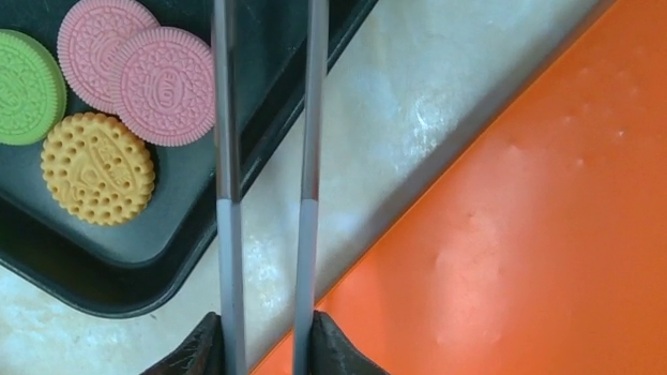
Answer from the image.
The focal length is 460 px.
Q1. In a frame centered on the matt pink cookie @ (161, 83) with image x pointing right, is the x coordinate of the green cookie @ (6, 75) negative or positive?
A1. negative

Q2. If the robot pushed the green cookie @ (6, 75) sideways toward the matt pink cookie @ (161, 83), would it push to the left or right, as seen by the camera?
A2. right

